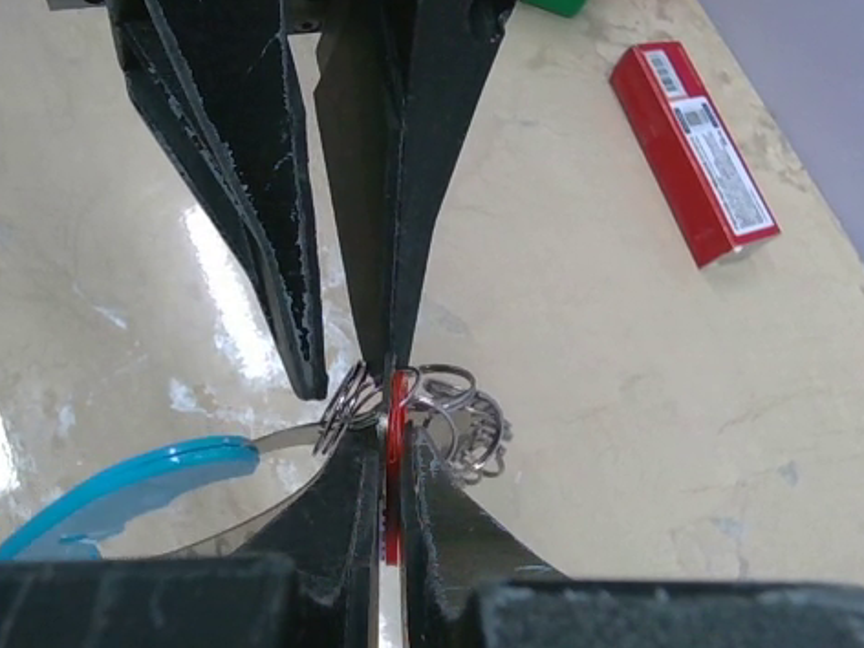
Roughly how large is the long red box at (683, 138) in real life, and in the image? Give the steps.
True size ≈ 18.6 cm
Edge pixels: (638, 46), (740, 251)
Size in pixels = √((740 − 638)² + (251 − 46)²) = 229 px
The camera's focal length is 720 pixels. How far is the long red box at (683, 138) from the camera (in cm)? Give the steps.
Depth = focal length × true size / size in pixels = 720 × 18.6 / 229 = 58.5 cm
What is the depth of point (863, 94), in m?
0.567
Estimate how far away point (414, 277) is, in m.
0.135
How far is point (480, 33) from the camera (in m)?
0.109
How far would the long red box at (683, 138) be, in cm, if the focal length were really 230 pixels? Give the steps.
Depth = focal length × true size / size in pixels = 230 × 18.6 / 229 = 18.7 cm
